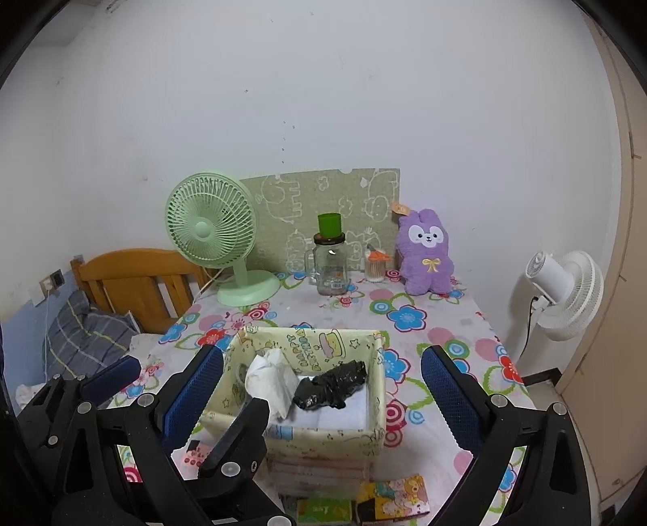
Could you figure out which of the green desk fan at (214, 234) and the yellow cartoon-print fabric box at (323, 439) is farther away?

Farther: the green desk fan

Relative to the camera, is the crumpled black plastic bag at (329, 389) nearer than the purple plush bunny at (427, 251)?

Yes.

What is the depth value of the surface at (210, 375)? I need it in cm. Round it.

That's 9 centimeters.

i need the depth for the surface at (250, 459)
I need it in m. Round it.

That's 0.07 meters.

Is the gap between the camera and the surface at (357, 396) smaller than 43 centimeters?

Yes.

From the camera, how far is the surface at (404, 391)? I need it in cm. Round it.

That's 32 centimeters.

